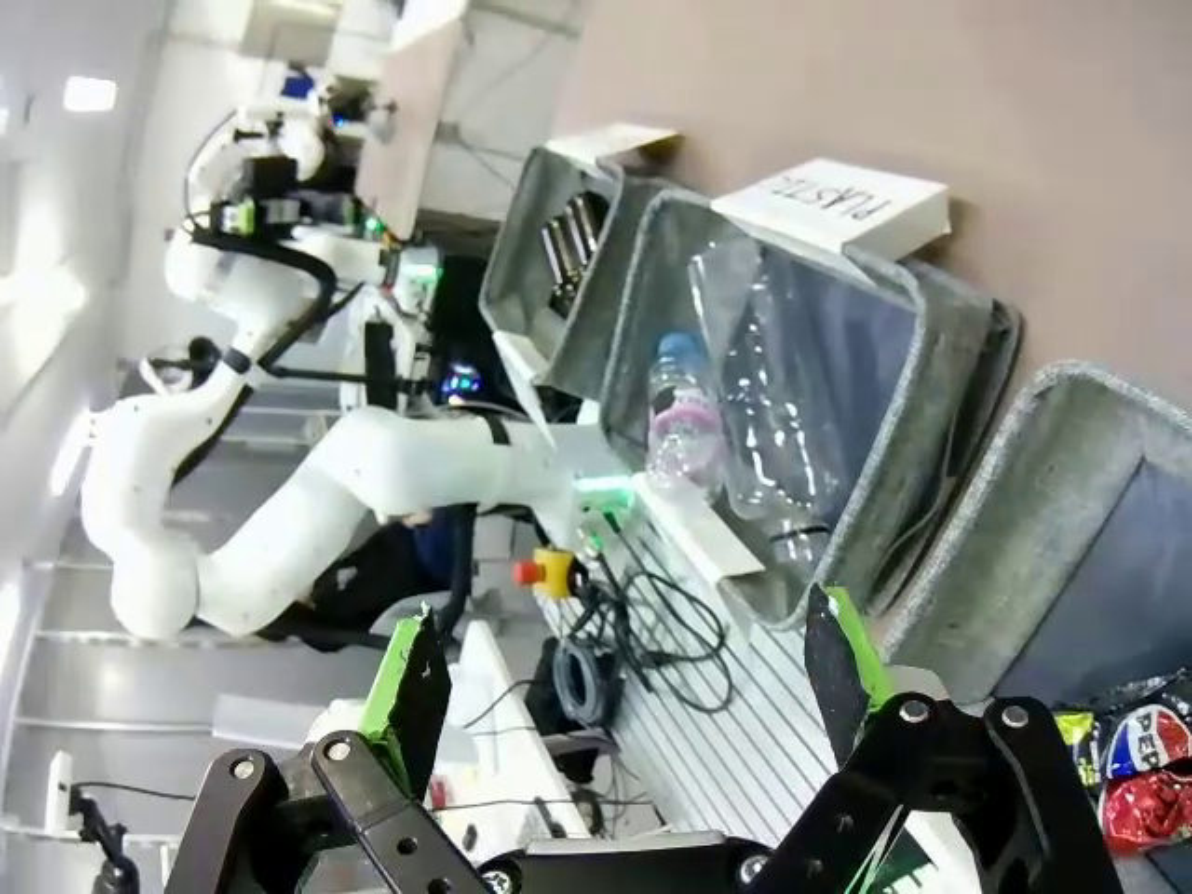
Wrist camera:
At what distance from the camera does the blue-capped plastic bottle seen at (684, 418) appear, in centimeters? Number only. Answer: 48.2
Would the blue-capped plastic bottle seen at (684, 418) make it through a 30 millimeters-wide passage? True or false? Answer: False
